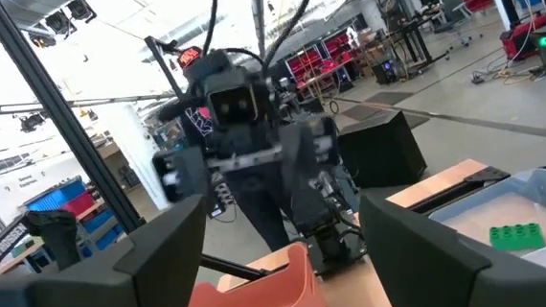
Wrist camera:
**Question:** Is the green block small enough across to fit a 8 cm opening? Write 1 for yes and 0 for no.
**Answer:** 1

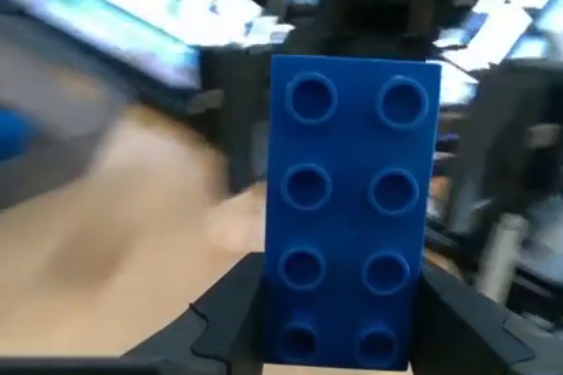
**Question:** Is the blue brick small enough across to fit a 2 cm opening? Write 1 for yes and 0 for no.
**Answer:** 0

